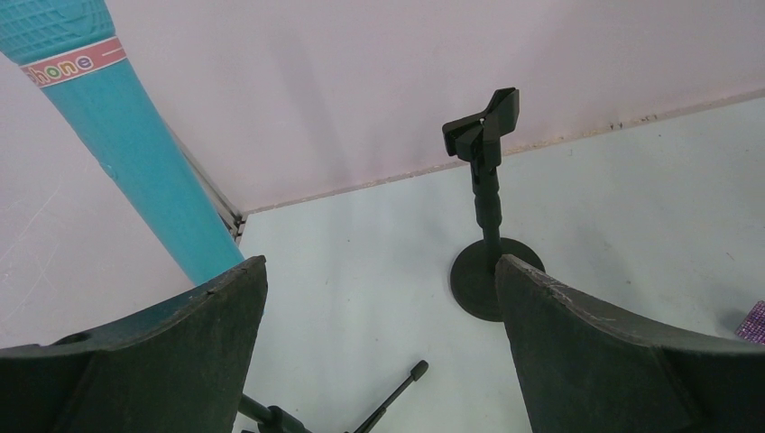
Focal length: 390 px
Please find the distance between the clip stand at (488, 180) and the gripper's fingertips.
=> 21.5 cm
